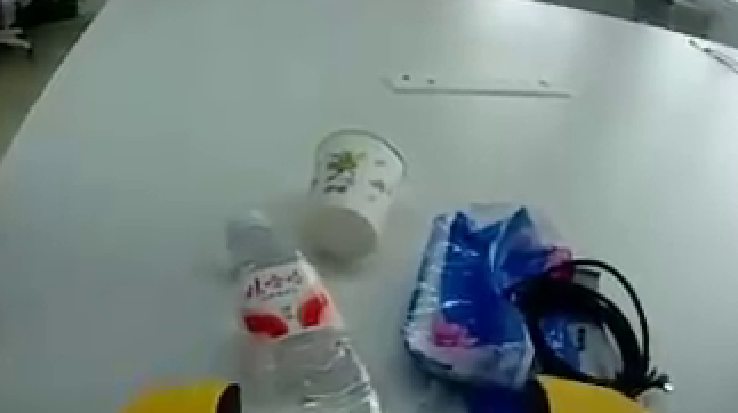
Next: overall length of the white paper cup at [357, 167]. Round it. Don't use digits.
ten centimetres
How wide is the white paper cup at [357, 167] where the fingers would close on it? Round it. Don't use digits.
six centimetres
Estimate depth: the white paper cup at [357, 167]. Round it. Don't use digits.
thirty-four centimetres
